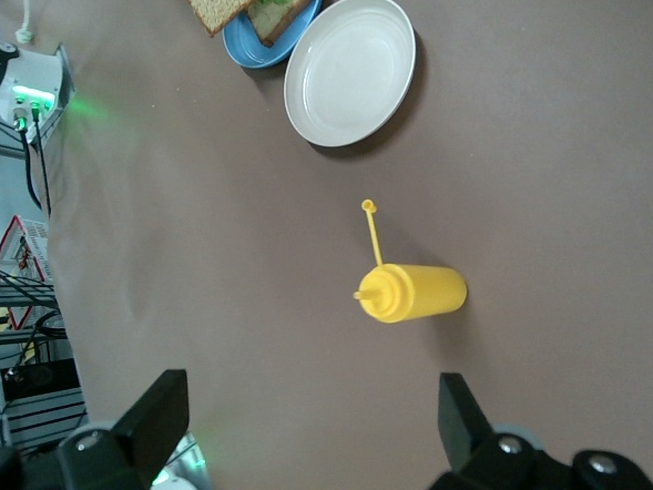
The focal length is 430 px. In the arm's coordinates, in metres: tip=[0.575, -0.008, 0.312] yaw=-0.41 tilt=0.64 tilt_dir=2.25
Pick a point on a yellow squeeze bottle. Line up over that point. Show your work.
Yellow squeeze bottle: at (398, 293)
Spot straight below the gripper: (506, 327)
Gap right in the image ≈ -0.047 m
Gap up in the image ≈ 0.034 m
Image right, in the arm's axes = (cos(yaw), sin(yaw)) = (cos(-0.41), sin(-0.41)) = (0.917, -0.399)
Image up, in the arm's axes = (-sin(yaw), cos(yaw)) = (0.399, 0.917)
Move = gap right × image right + gap up × image up = -0.047 × (0.917, -0.399) + 0.034 × (0.399, 0.917) = (-0.030, 0.050) m
Target = tip + move = (0.575, -0.008) + (-0.030, 0.050) = (0.545, 0.042) m
Distance to move = √((-0.030)² + 0.050²) = 0.058 m
Lined up before moving (within 0.02 m)? 0.058 ≥ 0.02, so no
